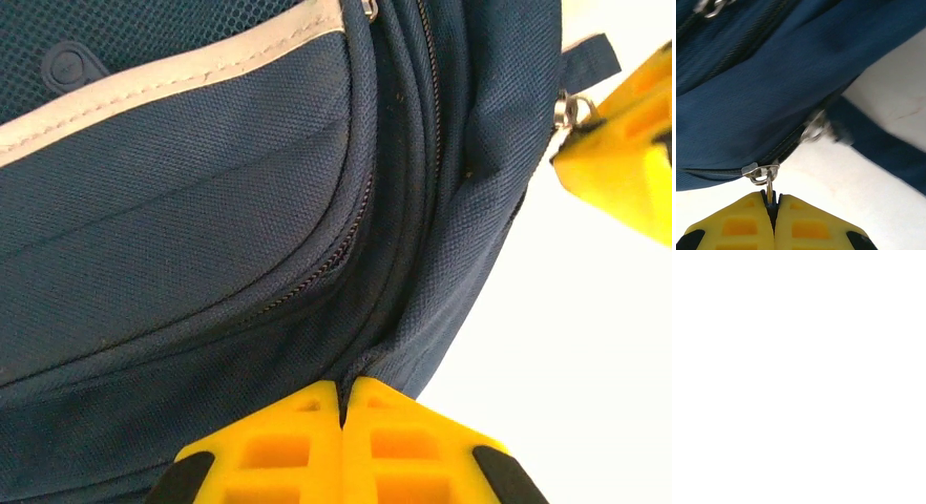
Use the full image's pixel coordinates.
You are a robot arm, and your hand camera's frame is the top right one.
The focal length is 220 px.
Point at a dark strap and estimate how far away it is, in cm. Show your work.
Pixel: (896, 156)
Edges: (884, 168), (902, 141)
Apparent size = √((902 - 884)² + (168 - 141)²) = 32 px
Actual size ≈ 2.2 cm
Depth = focal length × actual size / apparent size = 220 × 2.2 / 32 = 15.1 cm
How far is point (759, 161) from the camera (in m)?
0.104
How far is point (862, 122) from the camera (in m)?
0.151
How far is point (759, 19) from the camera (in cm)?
8.3
